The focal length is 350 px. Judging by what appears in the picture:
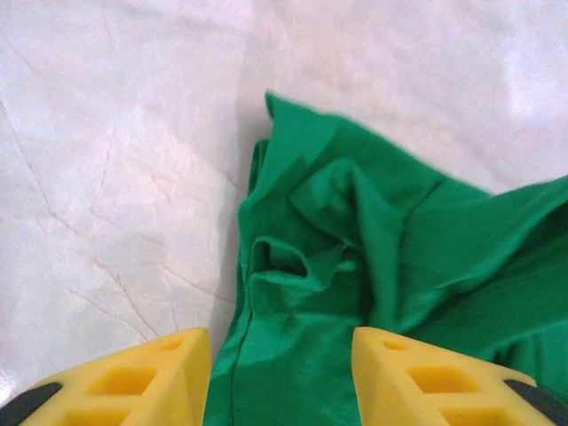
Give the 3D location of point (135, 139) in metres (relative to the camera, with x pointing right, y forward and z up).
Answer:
(-0.066, 0.161, 0.034)

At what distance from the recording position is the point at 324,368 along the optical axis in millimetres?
164

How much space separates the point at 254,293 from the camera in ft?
0.495

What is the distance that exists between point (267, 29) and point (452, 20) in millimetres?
151

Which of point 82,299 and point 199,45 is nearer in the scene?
point 82,299

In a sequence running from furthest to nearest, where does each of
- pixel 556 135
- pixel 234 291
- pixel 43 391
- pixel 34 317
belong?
pixel 556 135
pixel 234 291
pixel 34 317
pixel 43 391

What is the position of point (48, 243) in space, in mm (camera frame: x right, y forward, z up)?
(-96, 143, -12)

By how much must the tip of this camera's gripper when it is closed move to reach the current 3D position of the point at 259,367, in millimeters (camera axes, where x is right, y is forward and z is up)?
(-10, 64, -34)

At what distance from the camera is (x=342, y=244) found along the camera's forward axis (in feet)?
0.545

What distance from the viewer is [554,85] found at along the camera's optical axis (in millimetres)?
292

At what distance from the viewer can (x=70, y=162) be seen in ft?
0.491

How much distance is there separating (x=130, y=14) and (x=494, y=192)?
254 mm

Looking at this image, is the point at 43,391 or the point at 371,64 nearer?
the point at 43,391

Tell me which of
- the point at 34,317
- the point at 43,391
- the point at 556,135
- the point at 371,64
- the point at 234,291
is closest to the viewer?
the point at 43,391

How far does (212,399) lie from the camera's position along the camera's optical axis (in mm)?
152

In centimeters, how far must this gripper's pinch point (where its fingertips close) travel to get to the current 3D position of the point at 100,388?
4.4

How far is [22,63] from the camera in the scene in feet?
0.482

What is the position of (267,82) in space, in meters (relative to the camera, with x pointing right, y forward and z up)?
(-0.006, 0.190, 0.072)

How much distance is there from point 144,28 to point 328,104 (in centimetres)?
10.4

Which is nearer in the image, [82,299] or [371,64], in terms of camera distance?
[82,299]

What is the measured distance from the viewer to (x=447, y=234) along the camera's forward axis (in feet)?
0.468

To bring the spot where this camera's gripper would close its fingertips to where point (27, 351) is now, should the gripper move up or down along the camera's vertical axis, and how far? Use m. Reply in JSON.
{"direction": "down", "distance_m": 0.019}

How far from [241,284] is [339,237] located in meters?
0.052

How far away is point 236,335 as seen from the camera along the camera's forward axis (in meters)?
0.153

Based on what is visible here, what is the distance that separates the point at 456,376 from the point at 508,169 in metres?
0.241

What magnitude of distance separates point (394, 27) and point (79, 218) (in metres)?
0.221

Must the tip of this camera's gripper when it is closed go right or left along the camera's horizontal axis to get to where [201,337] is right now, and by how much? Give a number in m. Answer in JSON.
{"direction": "left", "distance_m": 0.020}
